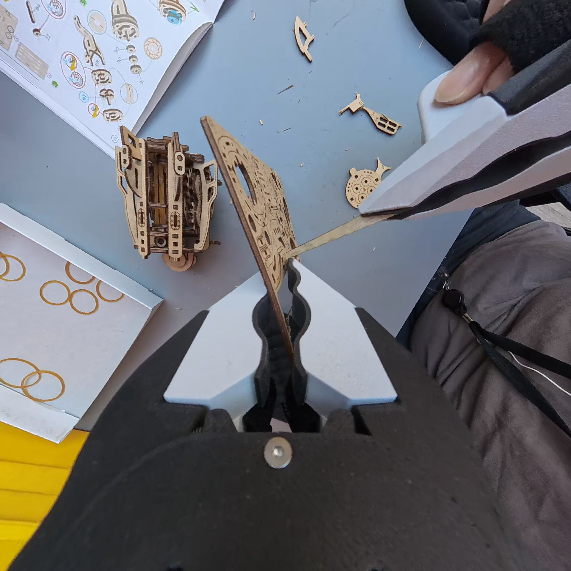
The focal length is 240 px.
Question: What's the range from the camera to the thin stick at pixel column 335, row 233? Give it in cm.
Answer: around 14 cm

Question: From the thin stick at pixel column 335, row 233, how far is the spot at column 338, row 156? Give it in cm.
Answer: around 16 cm

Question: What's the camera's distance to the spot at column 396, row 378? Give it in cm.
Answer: around 7 cm

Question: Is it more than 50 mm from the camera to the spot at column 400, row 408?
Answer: yes

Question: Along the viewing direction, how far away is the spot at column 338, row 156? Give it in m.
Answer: around 0.26 m

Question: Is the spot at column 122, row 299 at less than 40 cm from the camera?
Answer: yes

